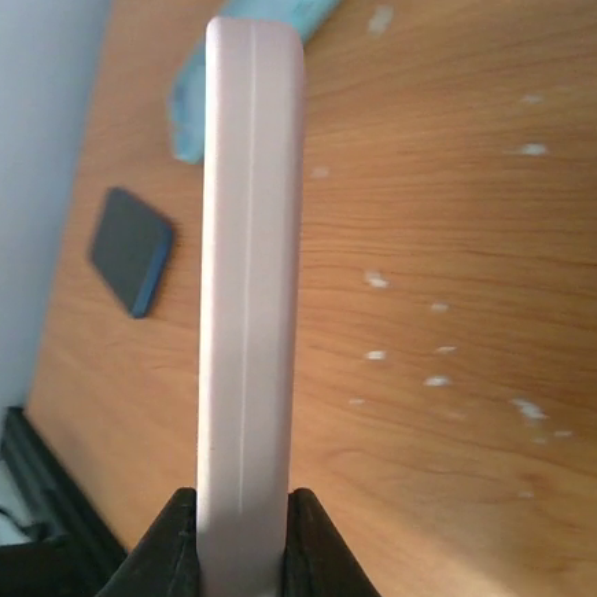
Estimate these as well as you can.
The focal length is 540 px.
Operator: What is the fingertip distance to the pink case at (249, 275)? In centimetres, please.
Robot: 5.1 centimetres
